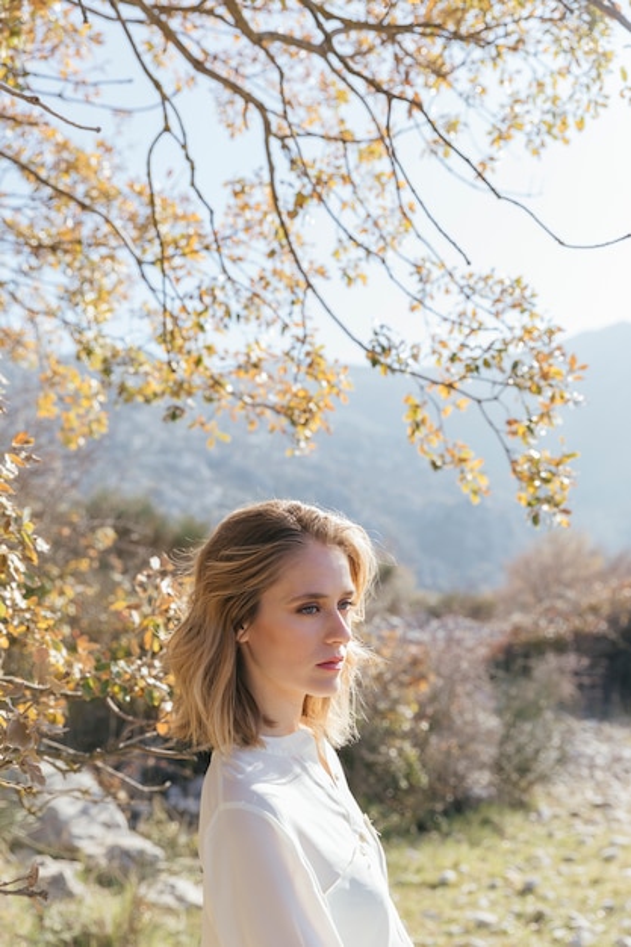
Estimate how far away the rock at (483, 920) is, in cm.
577.3
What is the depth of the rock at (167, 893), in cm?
548.4
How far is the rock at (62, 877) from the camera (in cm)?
508.2
